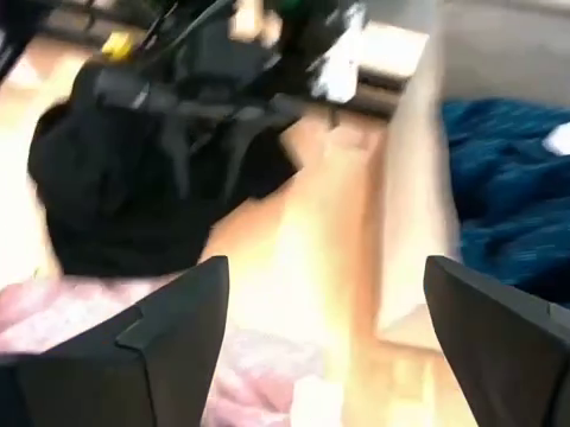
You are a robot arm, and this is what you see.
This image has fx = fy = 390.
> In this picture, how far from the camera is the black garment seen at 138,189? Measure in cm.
40.7 centimetres
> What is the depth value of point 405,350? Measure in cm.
40.5 centimetres
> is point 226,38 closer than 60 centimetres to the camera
yep
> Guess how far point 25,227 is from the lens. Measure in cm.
40.9 centimetres
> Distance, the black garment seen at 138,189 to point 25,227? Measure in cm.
12.7 centimetres
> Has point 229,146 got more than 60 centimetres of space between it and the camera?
nope
